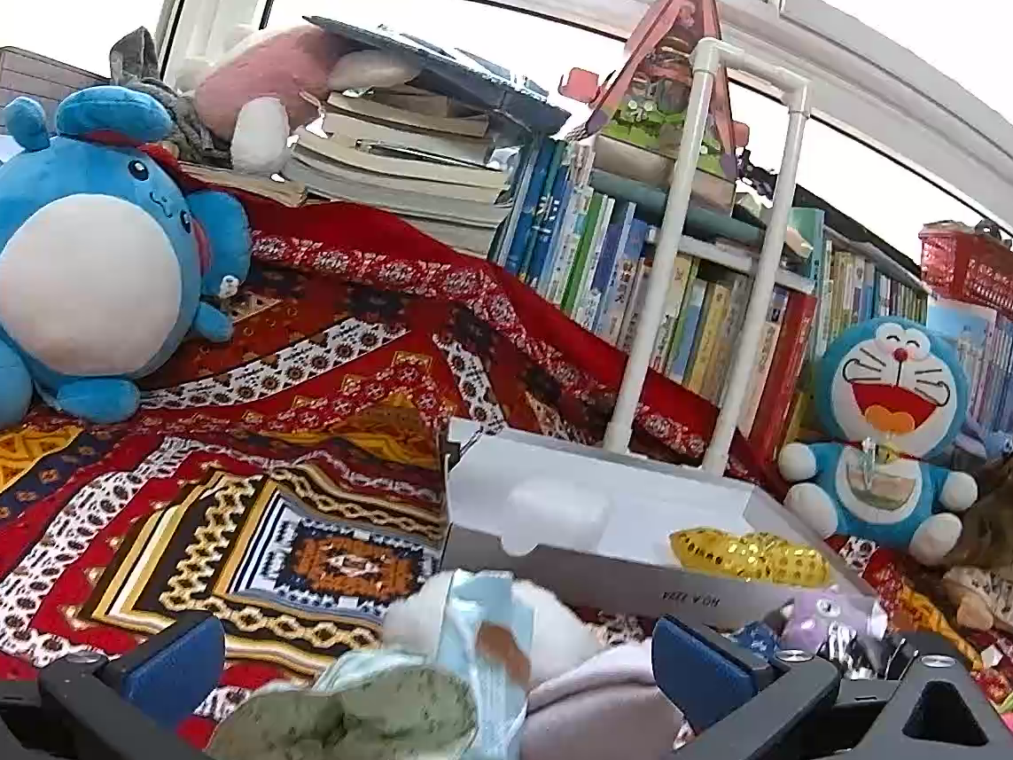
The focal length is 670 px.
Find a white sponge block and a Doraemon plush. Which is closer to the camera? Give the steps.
White sponge block: at (556, 507), depth ≈ 36.7 cm
Doraemon plush: at (882, 439), depth ≈ 55.0 cm
Comparison: 36.7 < 55.0
Answer: white sponge block
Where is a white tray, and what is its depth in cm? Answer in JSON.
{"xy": [700, 591], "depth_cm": 35.7}
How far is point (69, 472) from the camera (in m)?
0.356
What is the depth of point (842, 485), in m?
0.577
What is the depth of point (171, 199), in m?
0.438
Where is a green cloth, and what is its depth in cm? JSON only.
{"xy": [350, 718], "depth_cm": 17.7}
